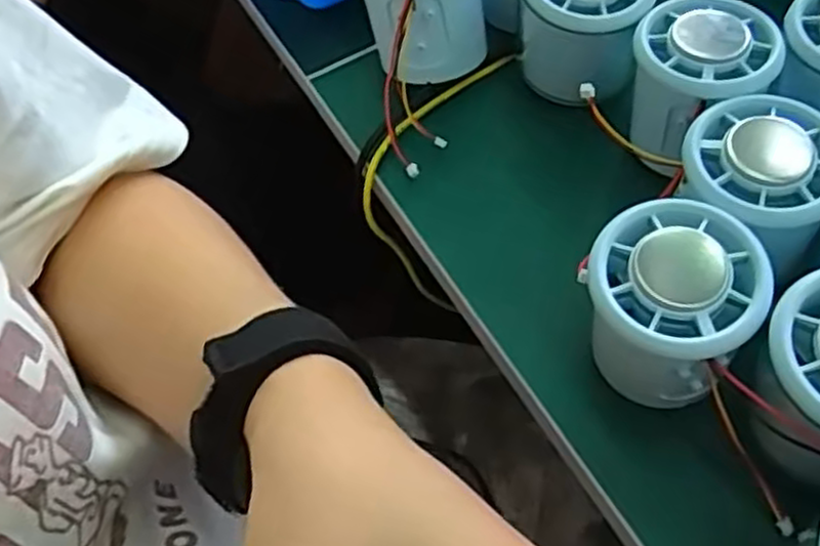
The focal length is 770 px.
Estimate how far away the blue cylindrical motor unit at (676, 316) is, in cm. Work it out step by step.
Edge pixels: (673, 197), (673, 409)
Actual span ≈ 7.2 cm
Span in pixels = 409 − 197 = 212 px
Depth = focal length × actual span / span in pixels = 770 × 7.2 / 212 = 26.2 cm
